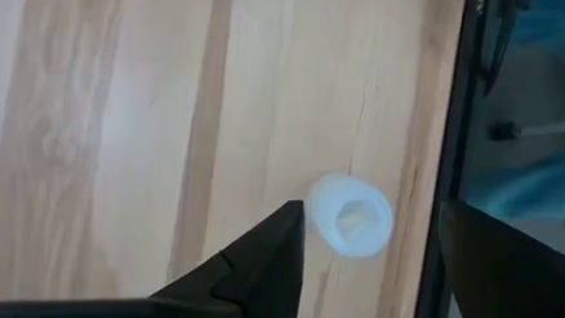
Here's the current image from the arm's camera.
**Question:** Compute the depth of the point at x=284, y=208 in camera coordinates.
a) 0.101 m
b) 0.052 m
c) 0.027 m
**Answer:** a

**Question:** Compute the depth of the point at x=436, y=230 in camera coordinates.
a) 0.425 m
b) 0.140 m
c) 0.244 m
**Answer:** c

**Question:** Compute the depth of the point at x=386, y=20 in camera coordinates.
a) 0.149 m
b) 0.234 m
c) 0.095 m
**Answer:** b

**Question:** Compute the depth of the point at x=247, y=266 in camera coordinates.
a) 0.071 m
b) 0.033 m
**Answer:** a

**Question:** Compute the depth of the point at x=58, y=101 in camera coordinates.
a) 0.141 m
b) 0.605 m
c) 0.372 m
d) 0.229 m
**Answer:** d

